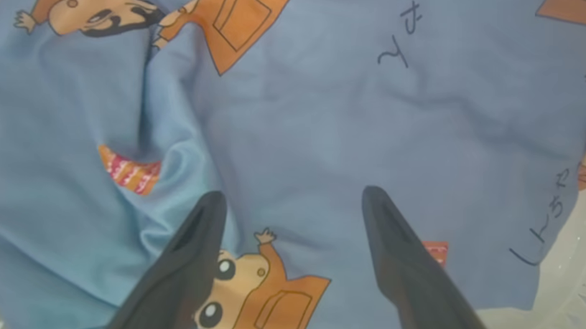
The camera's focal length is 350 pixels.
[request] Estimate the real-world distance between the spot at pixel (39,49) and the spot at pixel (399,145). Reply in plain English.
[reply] Around 4.8 inches, point to point.
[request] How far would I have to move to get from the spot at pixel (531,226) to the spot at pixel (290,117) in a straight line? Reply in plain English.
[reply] approx 3.8 inches
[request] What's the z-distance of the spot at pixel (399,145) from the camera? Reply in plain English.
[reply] It's about 4.7 inches away.
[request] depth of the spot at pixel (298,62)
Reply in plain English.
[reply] I'd estimate 4.6 inches.
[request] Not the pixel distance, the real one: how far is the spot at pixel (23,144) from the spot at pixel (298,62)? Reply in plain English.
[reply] My estimate is 3.6 inches.
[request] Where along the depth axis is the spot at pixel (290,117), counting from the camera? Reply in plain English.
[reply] Close to 4.7 inches.
